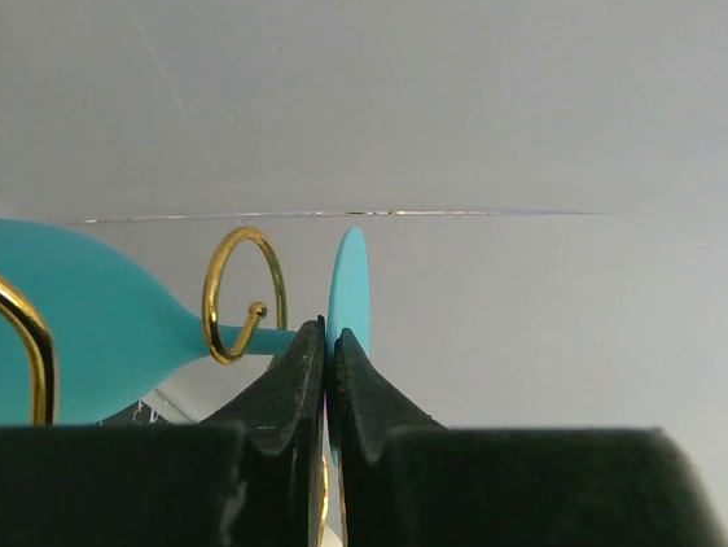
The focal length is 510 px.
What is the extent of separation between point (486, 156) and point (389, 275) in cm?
14.3

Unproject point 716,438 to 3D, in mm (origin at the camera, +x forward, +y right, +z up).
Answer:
(609, 410, -192)

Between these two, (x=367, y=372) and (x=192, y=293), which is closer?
(x=367, y=372)

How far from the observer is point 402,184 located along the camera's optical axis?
33.7cm

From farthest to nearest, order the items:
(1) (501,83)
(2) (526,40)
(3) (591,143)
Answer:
1. (3) (591,143)
2. (1) (501,83)
3. (2) (526,40)

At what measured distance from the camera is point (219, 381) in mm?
650

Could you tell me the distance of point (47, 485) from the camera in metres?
0.030

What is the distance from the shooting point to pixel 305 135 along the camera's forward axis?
1.013 feet

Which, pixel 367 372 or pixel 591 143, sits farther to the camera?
pixel 591 143

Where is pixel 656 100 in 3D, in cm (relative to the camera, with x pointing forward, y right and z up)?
(27.0, 15.2, 9.0)

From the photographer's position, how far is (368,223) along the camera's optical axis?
37.3 cm

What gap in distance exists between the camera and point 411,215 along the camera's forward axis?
362mm

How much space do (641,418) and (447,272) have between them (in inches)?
13.43

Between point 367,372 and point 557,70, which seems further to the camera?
point 557,70

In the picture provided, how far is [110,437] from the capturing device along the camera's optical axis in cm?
3.2

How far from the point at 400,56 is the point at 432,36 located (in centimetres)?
1.8

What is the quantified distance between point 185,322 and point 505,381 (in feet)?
1.520

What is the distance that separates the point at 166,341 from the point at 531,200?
0.260 meters

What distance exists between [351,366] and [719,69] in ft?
0.845

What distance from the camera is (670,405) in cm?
55.0

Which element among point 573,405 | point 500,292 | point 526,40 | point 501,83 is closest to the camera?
point 526,40

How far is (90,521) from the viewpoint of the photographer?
1.12 inches

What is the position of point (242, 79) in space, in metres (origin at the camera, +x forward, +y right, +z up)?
(0.278, -0.068, 0.108)
